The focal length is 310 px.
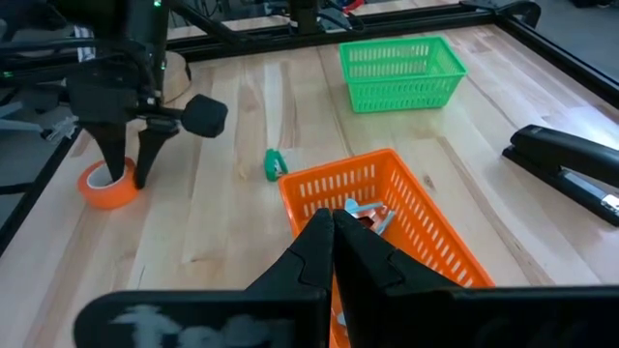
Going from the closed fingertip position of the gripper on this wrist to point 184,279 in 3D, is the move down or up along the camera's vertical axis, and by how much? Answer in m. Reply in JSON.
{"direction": "down", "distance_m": 0.077}

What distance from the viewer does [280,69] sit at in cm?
53.5

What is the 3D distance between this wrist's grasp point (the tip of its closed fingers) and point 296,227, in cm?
14.4

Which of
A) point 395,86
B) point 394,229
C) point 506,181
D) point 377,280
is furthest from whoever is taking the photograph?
point 395,86

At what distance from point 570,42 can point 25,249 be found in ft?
9.873

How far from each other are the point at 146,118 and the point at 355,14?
0.473 metres

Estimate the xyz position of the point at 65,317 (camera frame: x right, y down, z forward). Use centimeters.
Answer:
(-20.6, 12.3, 26.5)

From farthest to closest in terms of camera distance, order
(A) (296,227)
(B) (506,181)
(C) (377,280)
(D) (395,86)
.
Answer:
(D) (395,86)
(B) (506,181)
(A) (296,227)
(C) (377,280)

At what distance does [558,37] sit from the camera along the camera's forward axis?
2.239 m

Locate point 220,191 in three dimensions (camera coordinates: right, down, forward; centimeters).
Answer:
(-9.7, 2.0, 35.2)

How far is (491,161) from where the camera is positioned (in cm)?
35.1

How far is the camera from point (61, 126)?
17.11 inches

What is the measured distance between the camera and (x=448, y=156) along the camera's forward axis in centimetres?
36.2

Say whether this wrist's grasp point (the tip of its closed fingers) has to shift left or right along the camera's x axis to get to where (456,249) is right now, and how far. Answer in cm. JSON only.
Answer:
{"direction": "right", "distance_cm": 9.7}

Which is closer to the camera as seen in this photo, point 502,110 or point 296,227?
point 296,227

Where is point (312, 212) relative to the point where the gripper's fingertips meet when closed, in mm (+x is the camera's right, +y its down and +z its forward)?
(-5, 19, 202)

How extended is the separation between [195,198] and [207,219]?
1.40 inches

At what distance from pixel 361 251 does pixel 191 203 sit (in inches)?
11.93

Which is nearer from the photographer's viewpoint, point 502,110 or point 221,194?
point 221,194

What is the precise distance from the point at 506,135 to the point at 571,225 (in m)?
0.131

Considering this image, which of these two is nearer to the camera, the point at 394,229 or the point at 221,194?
the point at 394,229

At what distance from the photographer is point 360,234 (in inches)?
3.32

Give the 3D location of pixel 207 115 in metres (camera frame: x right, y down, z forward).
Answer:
(-0.094, -0.055, 0.297)

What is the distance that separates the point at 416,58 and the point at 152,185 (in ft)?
1.354

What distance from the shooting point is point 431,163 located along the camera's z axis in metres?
0.356

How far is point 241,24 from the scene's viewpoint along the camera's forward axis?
0.652m

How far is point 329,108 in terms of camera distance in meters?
0.446
